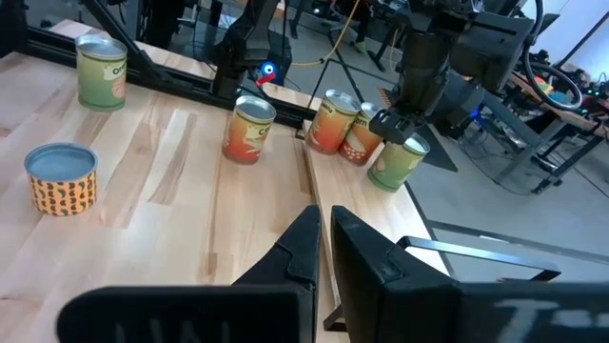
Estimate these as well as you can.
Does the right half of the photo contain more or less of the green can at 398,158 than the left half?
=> More
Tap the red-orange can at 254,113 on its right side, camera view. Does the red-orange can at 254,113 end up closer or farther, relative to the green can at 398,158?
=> Farther
